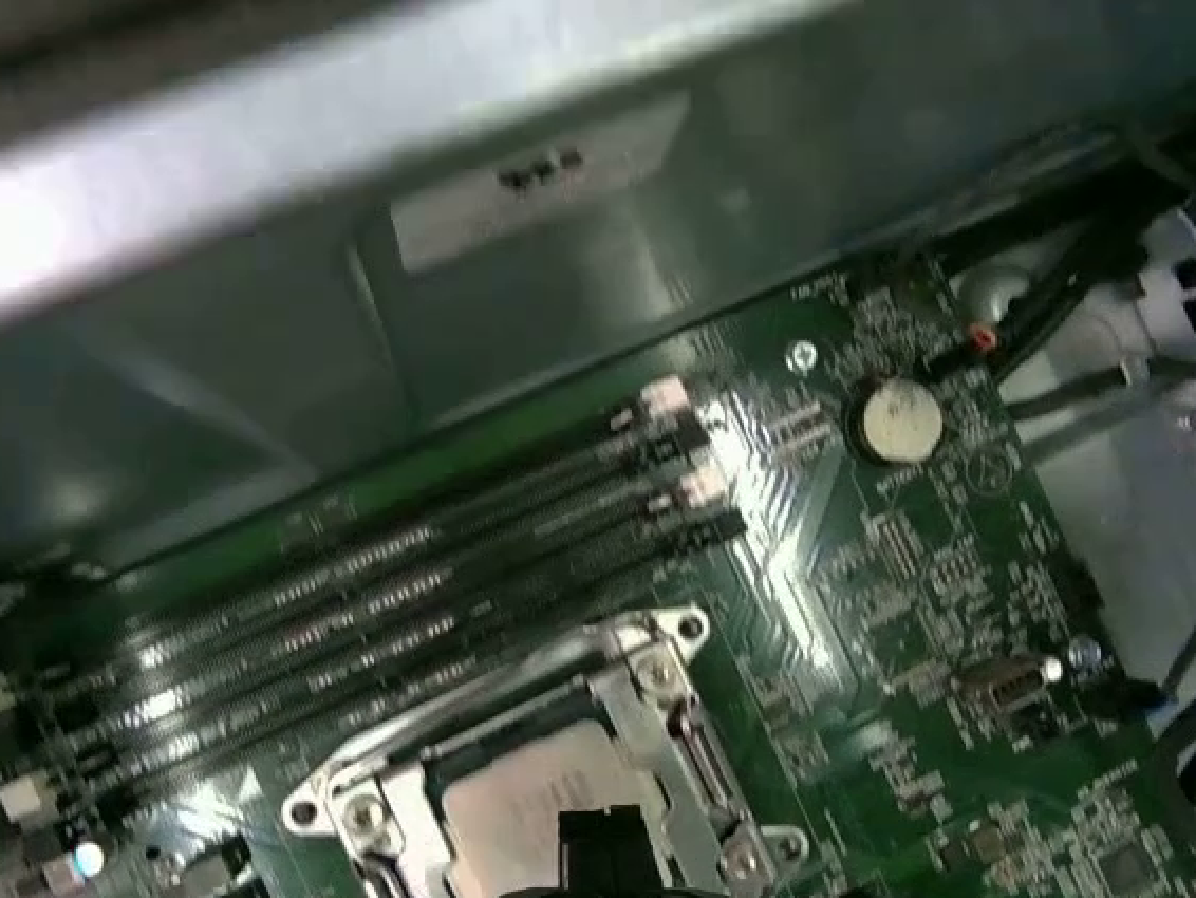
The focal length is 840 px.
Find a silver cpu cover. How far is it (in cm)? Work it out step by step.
Pixel: (444, 801)
Edges: (346, 852), (722, 752)
Size in the image = √((722 - 346)² + (852 - 752)²) = 389 px
Real size ≈ 8.4 cm
Distance = focal length · real size / size in the image = 840 · 8.4 / 389 = 18.1 cm
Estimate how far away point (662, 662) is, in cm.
18.7
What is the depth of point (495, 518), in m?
0.19
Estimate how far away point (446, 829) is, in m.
0.18
